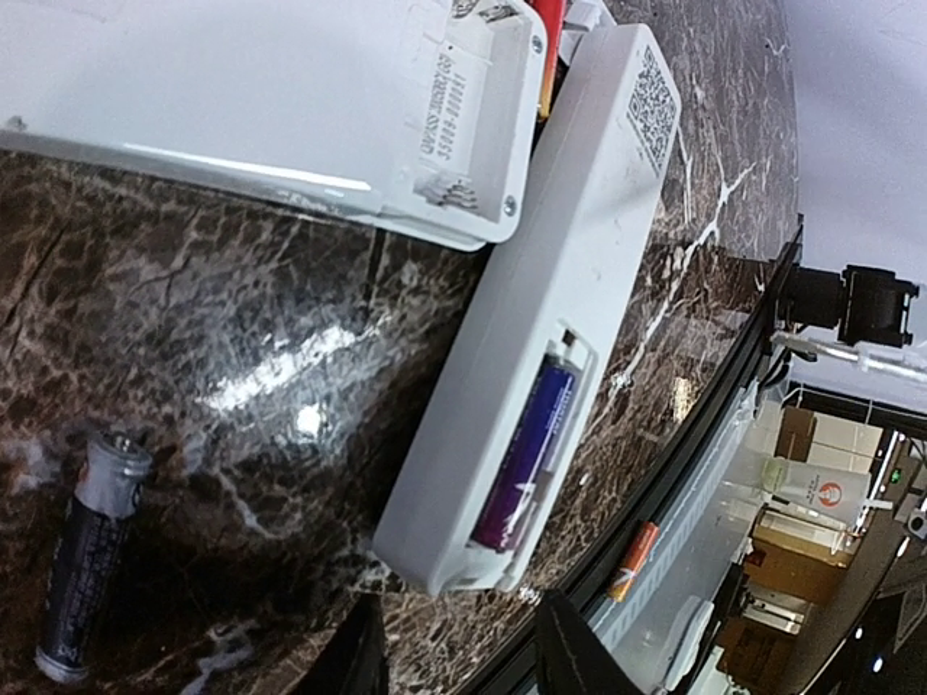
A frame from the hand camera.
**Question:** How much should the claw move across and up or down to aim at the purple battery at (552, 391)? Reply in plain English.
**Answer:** Pointing the fingers straight at the purple battery at (552, 391) calls for a shift of 2.0 cm to the right and 3.5 cm up.

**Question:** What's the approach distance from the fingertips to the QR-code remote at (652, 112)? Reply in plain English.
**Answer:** Ignoring sideways offset, the QR-code remote at (652, 112) is ahead of the fingertips along the gripper's pointing direction by 6.6 cm.

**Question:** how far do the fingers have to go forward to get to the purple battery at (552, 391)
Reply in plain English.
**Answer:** Along the tool axis, the purple battery at (552, 391) sits beyond the tool tip by 3.2 cm.

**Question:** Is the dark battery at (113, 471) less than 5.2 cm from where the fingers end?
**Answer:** no

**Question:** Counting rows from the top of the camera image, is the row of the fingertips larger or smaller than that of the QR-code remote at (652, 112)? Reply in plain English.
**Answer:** The row number is larger for the fingertips.

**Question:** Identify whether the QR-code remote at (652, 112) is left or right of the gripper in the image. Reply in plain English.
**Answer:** The QR-code remote at (652, 112) lies to the gripper's right.

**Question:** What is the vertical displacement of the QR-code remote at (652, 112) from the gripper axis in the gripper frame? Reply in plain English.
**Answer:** The vertical component of the QR-code remote at (652, 112)'s offset from the gripper axis, in the wrist image, is 9.8 cm up.

